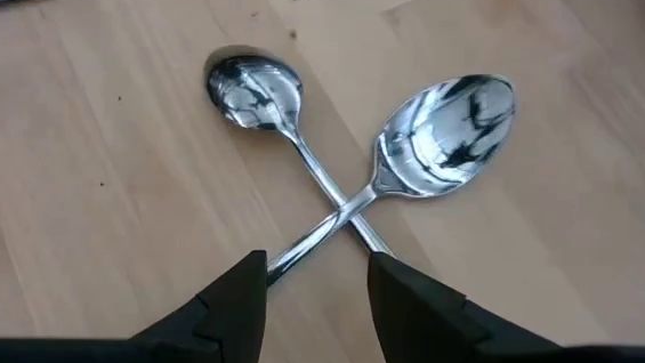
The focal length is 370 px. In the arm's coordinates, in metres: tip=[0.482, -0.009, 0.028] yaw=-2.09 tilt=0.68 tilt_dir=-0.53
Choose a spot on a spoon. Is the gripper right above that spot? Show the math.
Spoon: pixel (441, 138)
Spot straight below the gripper: (311, 274)
Gap right in the picture ≈ 0.053 m
Gap up in the picture ≈ 0.052 m
Picture right, in the arm's axes = (cos(yaw), sin(yaw)) = (cos(-2.09), sin(-2.09)) = (-0.496, -0.868)
Picture up, in the arm's axes = (-sin(yaw), cos(yaw)) = (0.868, -0.496)
Move = gap right × picture right + gap up × picture up = 0.053 × (-0.496, -0.868) + 0.052 × (0.868, -0.496) = (0.019, -0.072) m
New position = tip + move = (0.482, -0.009) + (0.019, -0.072) = (0.501, -0.081) m
Distance to move = √(0.019² + (-0.072)²) = 0.074 m
Lined up (within 0.02 m)? 0.074 ≥ 0.02, so no
